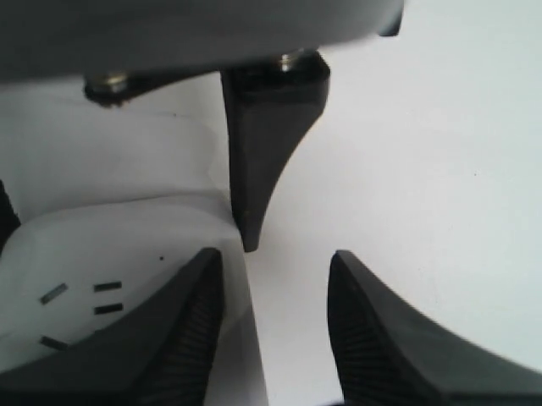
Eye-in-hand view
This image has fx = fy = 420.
Depth-wise, of the spot at [122, 359] and the spot at [460, 285], the nearer is the spot at [122, 359].
From where the picture was taken, the spot at [156, 167] is about 150 mm away.
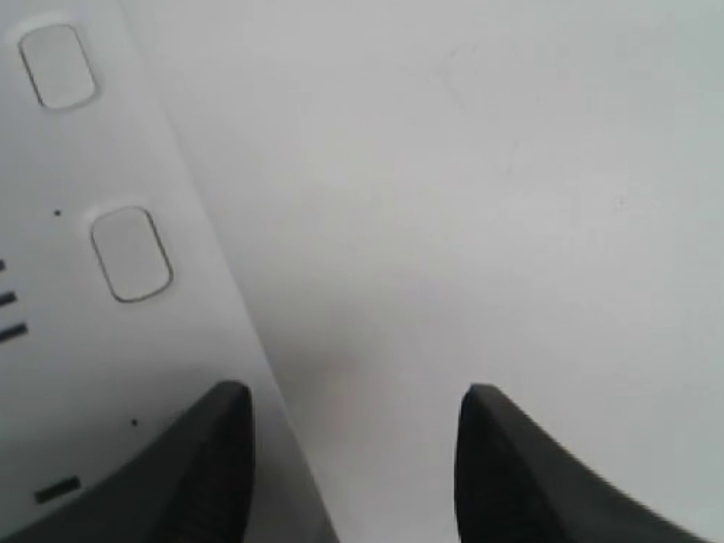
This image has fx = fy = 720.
Depth-wise, of the spot at [406, 116] and the spot at [135, 56], the nearer is the spot at [135, 56].
From where the picture was taken, the spot at [715, 399] is about 172 mm away.
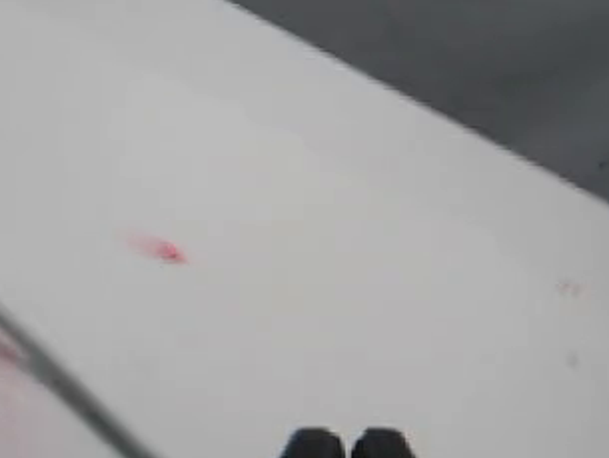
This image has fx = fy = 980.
Depth-wise, of the spot at [230, 83] and the spot at [584, 107], the nearer is the spot at [230, 83].
From where the picture was taken, the spot at [364, 183] is about 618 mm away.
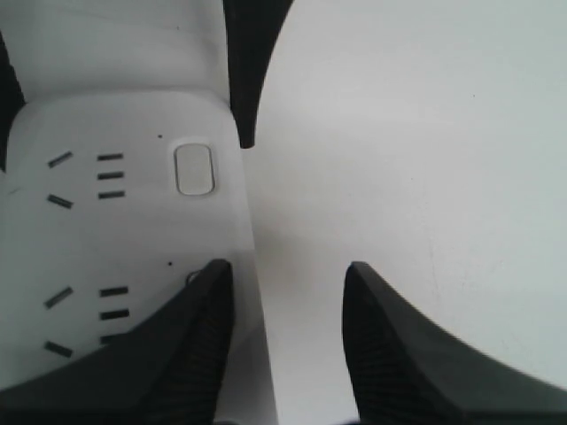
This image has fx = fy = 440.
Depth-wise, of the spot at [492, 26] and the spot at [100, 128], the nearer is the spot at [100, 128].
From where the picture was taken, the spot at [174, 166] is about 129 mm away.
